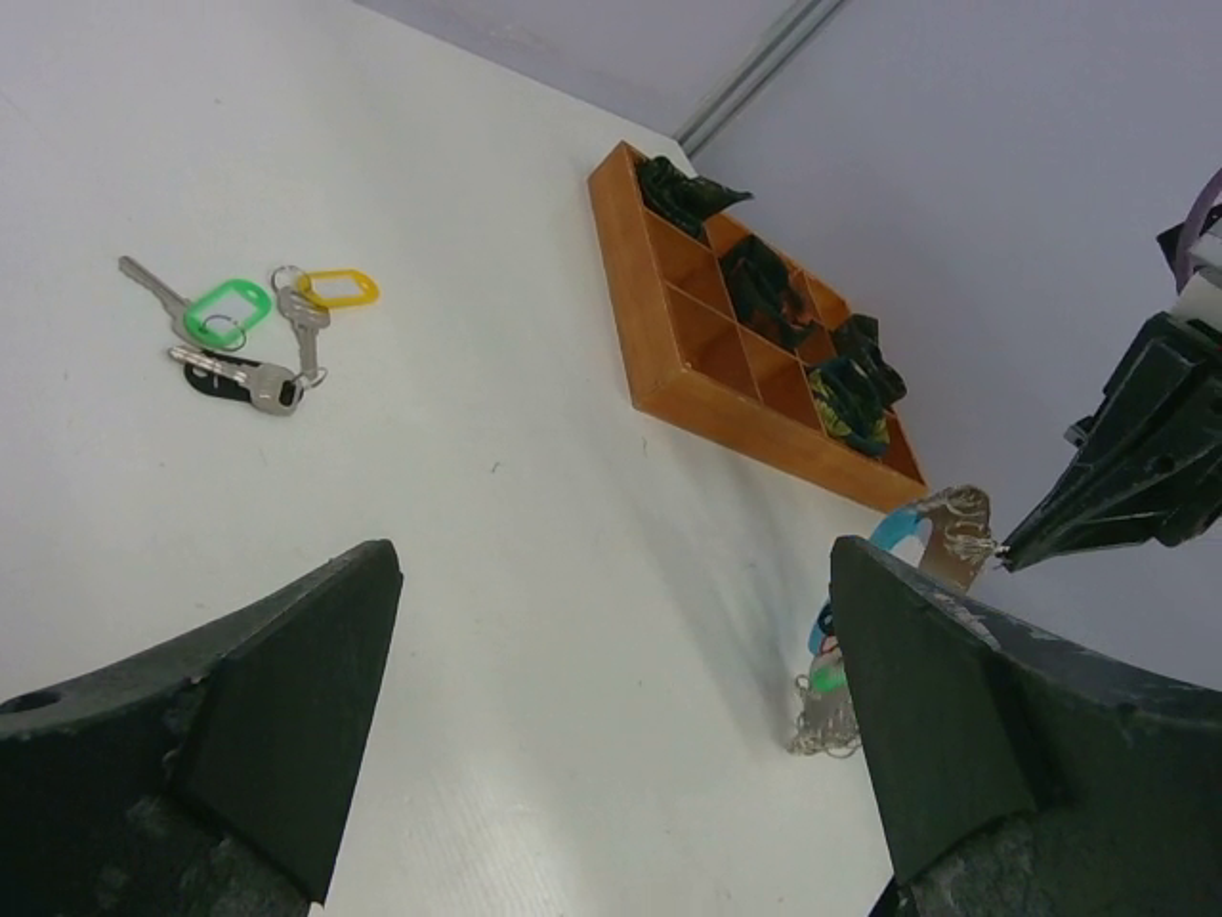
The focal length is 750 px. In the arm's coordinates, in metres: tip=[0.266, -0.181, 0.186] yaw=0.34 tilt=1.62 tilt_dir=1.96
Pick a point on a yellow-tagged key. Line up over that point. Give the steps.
Yellow-tagged key: pixel (346, 287)
Spot straight below the gripper: (279, 797)
Error right in the image ≈ -0.046 m, ignoring height (the point only appears right of the landing spot because of the viewpoint)
Error up in the image ≈ 0.247 m
Image right, in the arm's axes = (cos(yaw), sin(yaw)) = (cos(0.34), sin(0.34)) = (0.943, 0.333)
Image up, in the arm's axes = (-sin(yaw), cos(yaw)) = (-0.333, 0.943)
Move = error right × image right + error up × image up = -0.046 × (0.943, 0.333) + 0.247 × (-0.333, 0.943) = (-0.126, 0.218) m
New position = tip + move = (0.266, -0.181) + (-0.126, 0.218) = (0.140, 0.037) m
Length of the move = √((-0.126)² + 0.218²) = 0.252 m
Lined up to begin with (within 0.02 m)? 0.252 ≥ 0.02, so no
